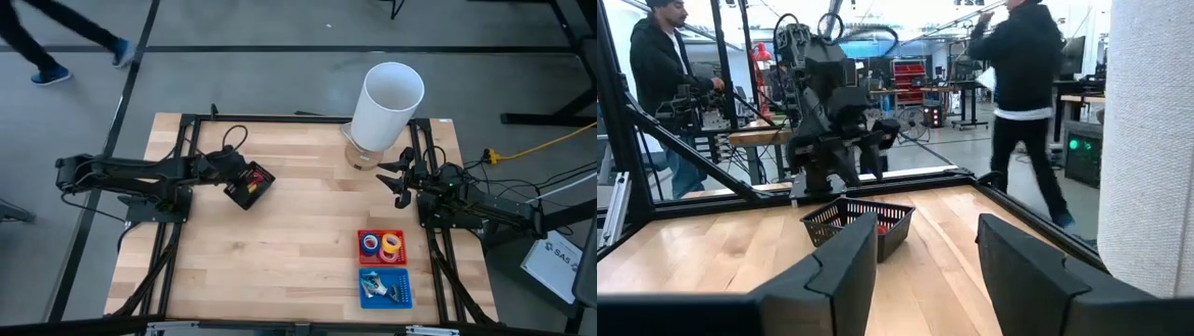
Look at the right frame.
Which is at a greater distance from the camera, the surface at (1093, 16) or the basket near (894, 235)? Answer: the surface at (1093, 16)
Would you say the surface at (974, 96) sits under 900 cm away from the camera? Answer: yes
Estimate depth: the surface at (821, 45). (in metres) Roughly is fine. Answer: around 0.54 m
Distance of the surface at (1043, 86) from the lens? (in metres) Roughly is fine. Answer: around 1.88 m
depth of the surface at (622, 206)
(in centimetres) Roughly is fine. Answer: around 63 cm
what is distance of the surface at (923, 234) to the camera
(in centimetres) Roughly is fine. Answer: around 57 cm
